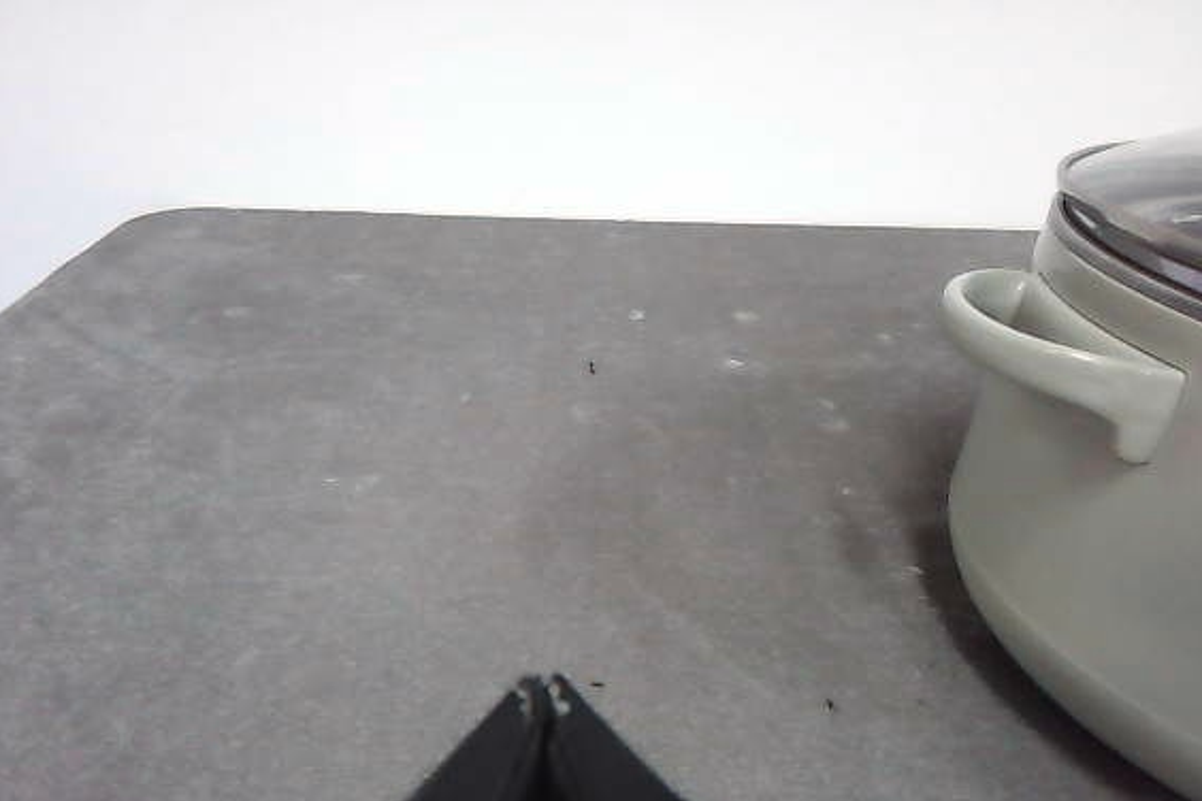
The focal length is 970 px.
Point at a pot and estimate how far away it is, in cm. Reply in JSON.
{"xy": [1077, 495], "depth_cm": 25.9}
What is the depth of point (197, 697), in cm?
29.8
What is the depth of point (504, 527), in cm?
38.2
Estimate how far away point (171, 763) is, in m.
0.276
